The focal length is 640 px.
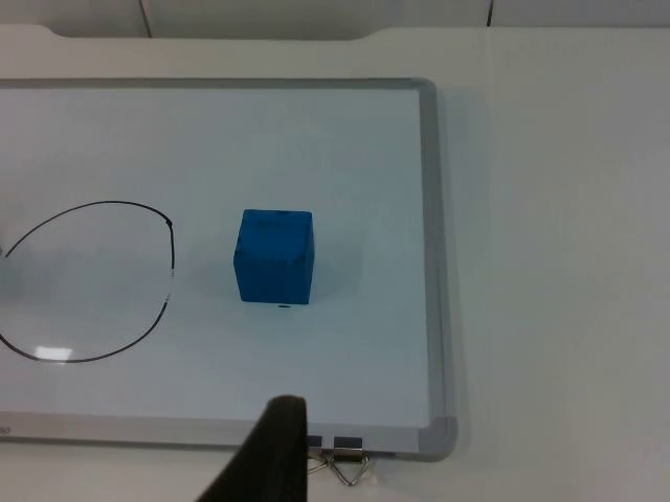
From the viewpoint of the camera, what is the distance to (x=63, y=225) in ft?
1.77

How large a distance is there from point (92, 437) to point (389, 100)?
408 mm

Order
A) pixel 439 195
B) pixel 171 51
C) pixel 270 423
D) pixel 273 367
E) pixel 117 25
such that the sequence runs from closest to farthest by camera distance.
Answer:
1. pixel 270 423
2. pixel 273 367
3. pixel 439 195
4. pixel 171 51
5. pixel 117 25

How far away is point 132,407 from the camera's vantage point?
1.409 ft

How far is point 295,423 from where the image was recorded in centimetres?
10.4

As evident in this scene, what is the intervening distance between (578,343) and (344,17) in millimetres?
475

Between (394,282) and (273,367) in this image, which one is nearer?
(273,367)

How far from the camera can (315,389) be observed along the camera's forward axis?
0.43m

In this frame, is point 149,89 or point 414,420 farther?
point 149,89

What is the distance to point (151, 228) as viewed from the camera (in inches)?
21.00

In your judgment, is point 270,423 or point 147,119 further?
point 147,119

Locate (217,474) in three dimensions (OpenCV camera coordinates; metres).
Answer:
(-0.073, 0.129, 0.402)

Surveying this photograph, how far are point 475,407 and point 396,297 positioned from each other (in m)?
0.10

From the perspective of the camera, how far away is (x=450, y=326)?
463mm

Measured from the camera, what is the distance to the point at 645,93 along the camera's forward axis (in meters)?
0.63

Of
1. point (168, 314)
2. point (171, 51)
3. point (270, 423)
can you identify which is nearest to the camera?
point (270, 423)

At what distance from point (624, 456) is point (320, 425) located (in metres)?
0.19

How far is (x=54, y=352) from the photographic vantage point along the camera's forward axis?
0.46 m

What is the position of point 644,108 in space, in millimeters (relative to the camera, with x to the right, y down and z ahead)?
(297, -154, 617)

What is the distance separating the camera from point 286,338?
1.505 feet

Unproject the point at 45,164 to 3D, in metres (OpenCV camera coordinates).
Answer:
(-0.265, -0.096, 0.592)

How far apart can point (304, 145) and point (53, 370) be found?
288mm

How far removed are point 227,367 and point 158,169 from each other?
0.739ft
